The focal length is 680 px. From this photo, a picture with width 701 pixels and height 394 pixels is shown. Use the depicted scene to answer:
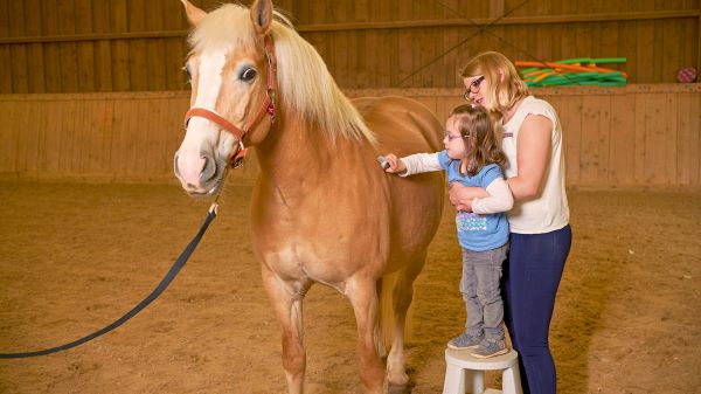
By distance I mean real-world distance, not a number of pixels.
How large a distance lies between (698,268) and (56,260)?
15.8 feet

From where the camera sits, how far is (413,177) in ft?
8.98

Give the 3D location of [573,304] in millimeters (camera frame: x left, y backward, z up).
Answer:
(-1359, -4172, -656)

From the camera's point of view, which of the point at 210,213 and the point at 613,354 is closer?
the point at 210,213

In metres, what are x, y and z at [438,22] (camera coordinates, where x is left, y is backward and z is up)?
(-1.40, -10.86, 2.77)

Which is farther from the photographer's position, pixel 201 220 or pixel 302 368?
pixel 201 220

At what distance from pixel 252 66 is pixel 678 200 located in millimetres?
6938

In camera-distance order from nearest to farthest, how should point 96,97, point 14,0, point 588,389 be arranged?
point 588,389 < point 96,97 < point 14,0

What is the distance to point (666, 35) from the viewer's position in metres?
10.1

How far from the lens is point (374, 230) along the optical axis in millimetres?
2354

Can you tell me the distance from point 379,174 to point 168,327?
195 cm

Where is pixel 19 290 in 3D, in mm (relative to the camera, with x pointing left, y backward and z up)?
(2210, -4559, -624)

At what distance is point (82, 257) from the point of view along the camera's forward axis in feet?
18.0

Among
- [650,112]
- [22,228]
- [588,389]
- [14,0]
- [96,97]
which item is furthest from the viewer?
[14,0]

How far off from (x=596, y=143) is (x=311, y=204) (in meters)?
7.12

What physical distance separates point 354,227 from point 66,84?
11523 millimetres

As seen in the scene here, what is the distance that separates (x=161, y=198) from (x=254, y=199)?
6.20 m

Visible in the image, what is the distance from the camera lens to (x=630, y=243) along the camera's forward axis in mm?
5656

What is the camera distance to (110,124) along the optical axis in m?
10.0

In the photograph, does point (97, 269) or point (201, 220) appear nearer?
point (97, 269)

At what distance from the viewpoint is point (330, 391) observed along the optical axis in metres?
3.03

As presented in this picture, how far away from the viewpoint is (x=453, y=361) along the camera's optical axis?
223 cm

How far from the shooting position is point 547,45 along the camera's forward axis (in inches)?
414
